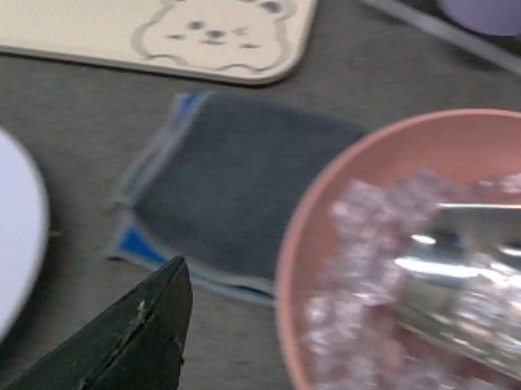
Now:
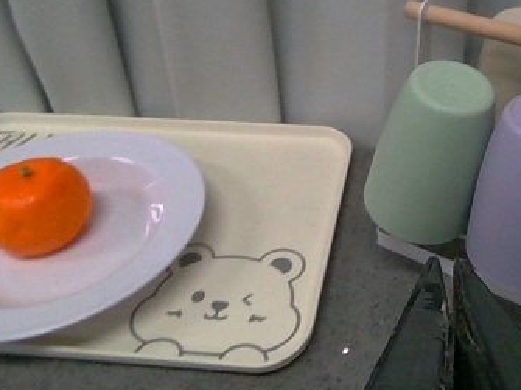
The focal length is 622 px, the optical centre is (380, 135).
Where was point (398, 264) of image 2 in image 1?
[376, 17]
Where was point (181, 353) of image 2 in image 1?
[182, 66]
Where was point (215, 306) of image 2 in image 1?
[211, 34]
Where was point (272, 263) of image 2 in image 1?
[263, 5]
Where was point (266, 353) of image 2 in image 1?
[258, 72]
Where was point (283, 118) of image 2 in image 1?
out of view
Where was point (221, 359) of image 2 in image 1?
[219, 72]
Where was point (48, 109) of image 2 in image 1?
out of view
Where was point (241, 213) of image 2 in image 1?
out of view
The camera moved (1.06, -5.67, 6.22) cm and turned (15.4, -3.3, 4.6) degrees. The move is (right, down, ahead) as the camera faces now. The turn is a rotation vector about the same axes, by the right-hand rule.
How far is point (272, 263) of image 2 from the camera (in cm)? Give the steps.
Match in image 1: (263, 5)
Lens distortion: small
With the camera's turn undone = (263, 5) rotated by (-15.4, 3.3, -4.6) degrees = (298, 182)
Disparity in y = 182 - 263 = -81 px
Pixels from centre = 182 - 135 = 47 px
Depth = (focal length * move down - pixels from centre * move ahead) / disparity = (622 * (-5.67) - 47 * 6.22) / (-81) = (-3526.74 - 292.34) / (-81) = -3819.08 / (-81) = 47.1 cm
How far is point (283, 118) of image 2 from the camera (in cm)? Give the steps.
Match in image 1: out of view, so can't triangulate
Depth by eye: about 61.3 cm
